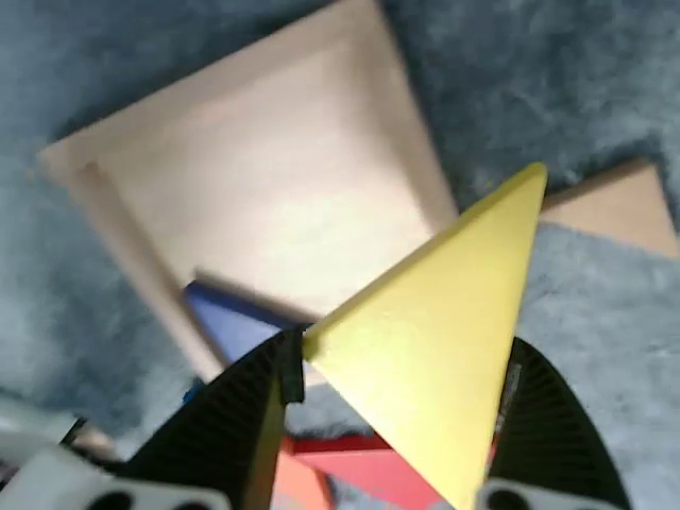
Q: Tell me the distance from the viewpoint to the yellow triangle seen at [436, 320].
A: about 11.0 centimetres
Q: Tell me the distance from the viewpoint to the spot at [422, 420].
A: about 11.9 centimetres
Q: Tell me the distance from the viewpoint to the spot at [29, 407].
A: about 24.0 centimetres
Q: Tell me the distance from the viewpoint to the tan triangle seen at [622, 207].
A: about 14.0 centimetres
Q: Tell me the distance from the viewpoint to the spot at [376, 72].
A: about 13.1 centimetres
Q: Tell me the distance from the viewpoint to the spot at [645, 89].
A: about 13.0 centimetres
